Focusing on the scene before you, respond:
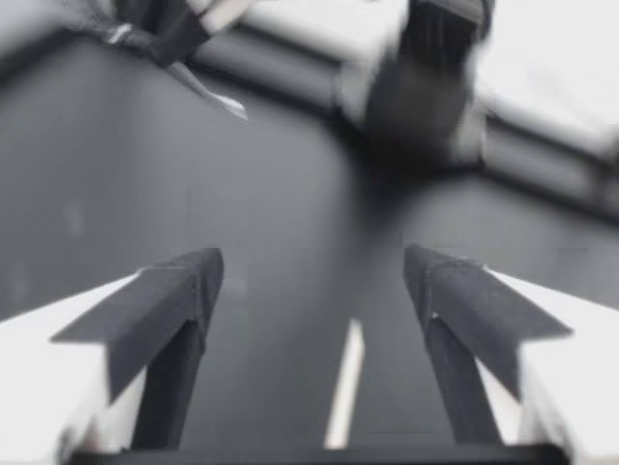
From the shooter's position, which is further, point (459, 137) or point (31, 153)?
point (459, 137)

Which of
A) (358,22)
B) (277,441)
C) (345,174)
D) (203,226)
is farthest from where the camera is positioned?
(358,22)

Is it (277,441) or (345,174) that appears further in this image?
(345,174)

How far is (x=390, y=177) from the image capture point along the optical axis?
70.8 centimetres

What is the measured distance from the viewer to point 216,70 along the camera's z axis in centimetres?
80.4

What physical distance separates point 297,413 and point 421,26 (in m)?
0.440

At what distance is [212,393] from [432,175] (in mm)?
423

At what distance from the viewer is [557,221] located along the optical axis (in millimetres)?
734

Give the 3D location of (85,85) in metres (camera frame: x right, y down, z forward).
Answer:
(-0.271, -0.160, 0.687)

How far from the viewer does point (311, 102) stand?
80.7 cm

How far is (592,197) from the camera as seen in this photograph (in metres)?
0.813

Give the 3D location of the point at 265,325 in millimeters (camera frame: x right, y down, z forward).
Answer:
(-49, 74, 474)

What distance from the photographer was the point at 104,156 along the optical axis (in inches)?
23.30

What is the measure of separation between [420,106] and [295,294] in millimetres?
311

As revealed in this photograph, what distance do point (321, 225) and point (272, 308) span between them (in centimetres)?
13.3

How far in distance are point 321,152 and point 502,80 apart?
460mm

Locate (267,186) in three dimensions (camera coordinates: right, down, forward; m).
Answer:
(-0.062, -0.043, 0.627)

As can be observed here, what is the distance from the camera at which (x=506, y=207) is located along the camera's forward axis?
2.388 feet

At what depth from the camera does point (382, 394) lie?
1.477 feet

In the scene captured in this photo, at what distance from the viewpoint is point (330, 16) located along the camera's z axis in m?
1.011

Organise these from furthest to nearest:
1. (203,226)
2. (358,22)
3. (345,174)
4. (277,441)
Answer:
1. (358,22)
2. (345,174)
3. (203,226)
4. (277,441)

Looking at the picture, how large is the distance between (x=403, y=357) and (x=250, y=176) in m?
0.255

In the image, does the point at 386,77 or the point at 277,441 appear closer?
the point at 277,441
